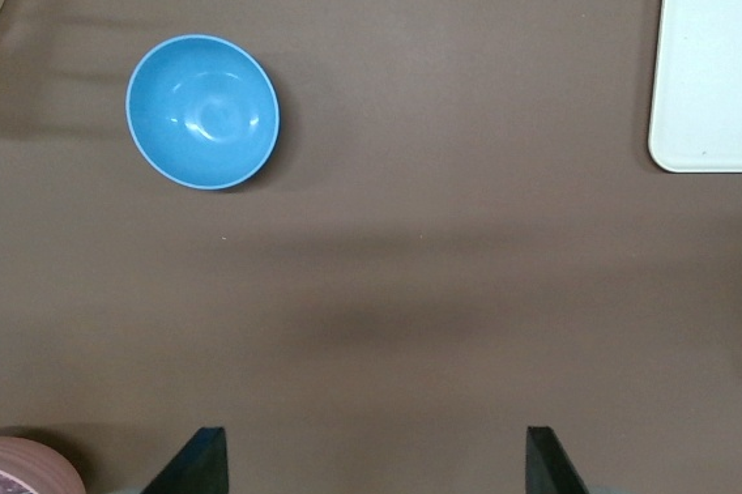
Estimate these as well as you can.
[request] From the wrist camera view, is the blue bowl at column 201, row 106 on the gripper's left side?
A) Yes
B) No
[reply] A
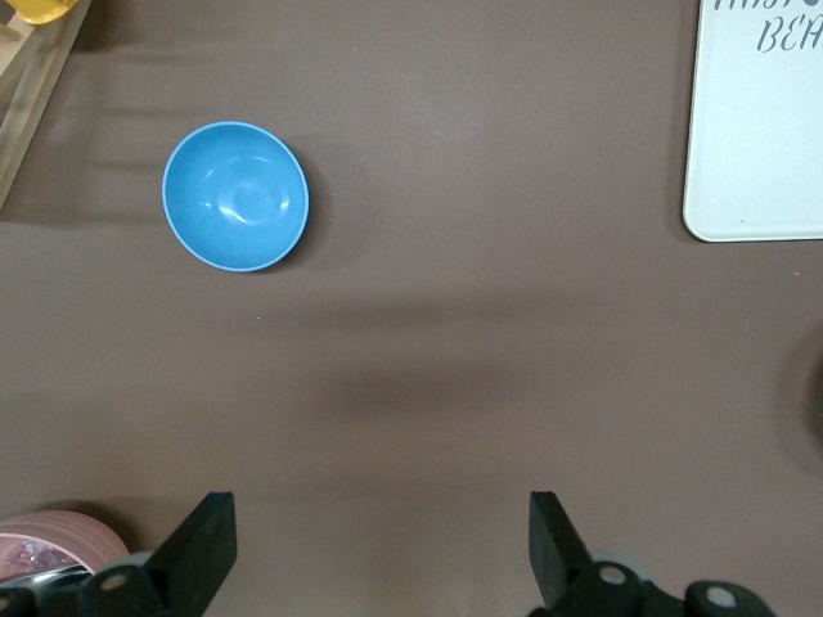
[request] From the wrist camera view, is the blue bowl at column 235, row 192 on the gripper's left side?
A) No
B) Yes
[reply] B
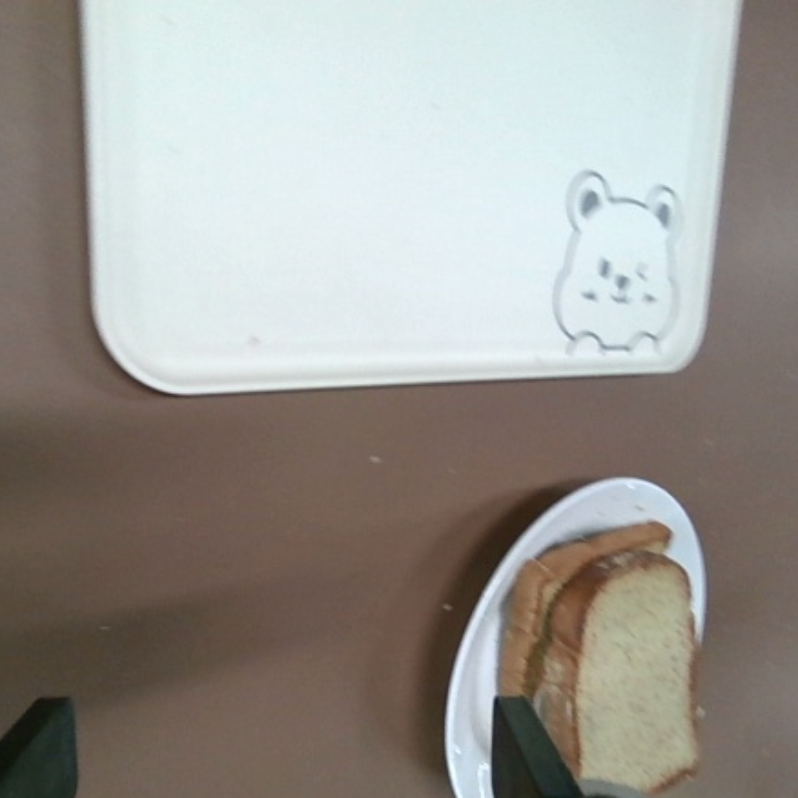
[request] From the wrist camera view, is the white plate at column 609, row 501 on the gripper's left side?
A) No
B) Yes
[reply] A
